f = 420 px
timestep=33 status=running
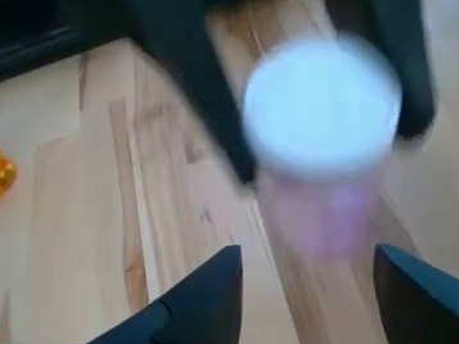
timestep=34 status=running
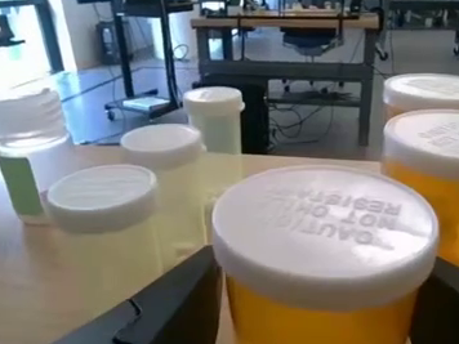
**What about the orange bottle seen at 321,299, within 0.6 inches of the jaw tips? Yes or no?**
no

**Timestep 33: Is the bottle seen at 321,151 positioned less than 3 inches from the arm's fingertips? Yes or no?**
yes

